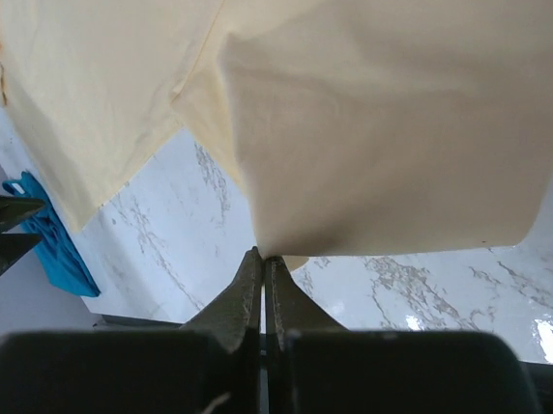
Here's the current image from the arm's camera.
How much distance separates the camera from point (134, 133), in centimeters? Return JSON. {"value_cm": 30.2}
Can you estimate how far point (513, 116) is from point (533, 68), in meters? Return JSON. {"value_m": 0.016}
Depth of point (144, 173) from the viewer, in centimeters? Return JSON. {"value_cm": 32.6}
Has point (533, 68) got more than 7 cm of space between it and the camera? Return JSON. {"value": true}
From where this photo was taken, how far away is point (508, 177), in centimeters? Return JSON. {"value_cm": 13.5}
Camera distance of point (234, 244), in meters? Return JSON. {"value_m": 0.281}
